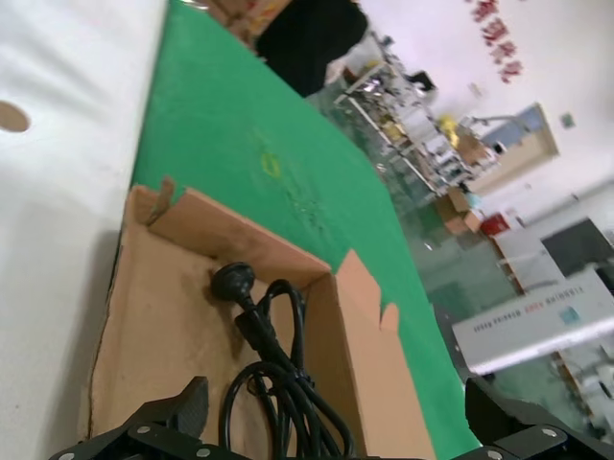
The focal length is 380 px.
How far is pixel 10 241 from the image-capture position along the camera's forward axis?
0.221 m

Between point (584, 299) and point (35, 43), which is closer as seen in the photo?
point (35, 43)

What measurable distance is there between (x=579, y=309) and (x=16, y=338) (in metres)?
2.360

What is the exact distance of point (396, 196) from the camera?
3.992m

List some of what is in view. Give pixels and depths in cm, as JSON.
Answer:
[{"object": "box floor", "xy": [158, 317], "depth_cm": 26.2}]

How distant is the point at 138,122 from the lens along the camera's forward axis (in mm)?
363

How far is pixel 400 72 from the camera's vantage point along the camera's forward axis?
420.7 cm

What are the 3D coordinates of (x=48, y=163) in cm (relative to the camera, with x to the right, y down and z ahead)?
(-18.7, -4.9, 26.6)

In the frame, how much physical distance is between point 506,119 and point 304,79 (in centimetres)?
458.5

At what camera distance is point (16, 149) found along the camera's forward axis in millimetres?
254

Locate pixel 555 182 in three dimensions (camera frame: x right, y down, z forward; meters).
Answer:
(4.114, -0.830, 6.204)

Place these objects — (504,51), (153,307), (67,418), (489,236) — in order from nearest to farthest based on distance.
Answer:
1. (67,418)
2. (153,307)
3. (504,51)
4. (489,236)

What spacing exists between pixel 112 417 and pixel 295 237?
29.7cm

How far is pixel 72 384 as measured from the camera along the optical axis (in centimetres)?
20.8

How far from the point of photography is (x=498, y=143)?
5.476 metres

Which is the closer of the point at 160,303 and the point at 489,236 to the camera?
the point at 160,303

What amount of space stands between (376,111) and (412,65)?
0.981 m

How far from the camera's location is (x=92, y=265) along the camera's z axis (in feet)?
0.828
